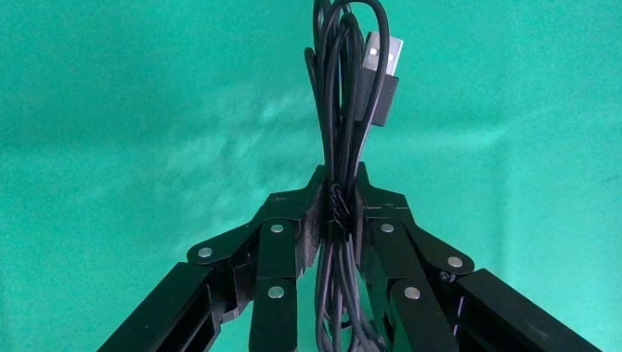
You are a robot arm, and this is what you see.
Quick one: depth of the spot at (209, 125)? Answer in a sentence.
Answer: I'd say 24.5 centimeters.
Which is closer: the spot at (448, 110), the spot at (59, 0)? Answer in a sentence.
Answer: The spot at (59, 0) is closer.
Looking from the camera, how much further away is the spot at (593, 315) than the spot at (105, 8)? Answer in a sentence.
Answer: It's 7.3 centimeters deeper.
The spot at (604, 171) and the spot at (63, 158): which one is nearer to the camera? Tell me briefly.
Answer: Looks like the spot at (63, 158).
